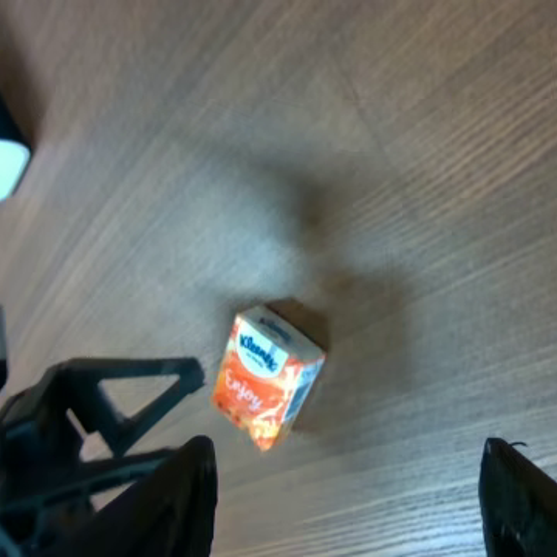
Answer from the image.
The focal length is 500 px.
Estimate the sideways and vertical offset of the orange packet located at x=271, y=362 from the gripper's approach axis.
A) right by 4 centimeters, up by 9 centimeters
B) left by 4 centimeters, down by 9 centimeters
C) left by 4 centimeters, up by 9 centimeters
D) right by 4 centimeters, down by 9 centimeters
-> B)
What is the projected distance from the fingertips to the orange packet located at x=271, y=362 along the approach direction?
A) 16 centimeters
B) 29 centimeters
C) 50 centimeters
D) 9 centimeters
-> A)
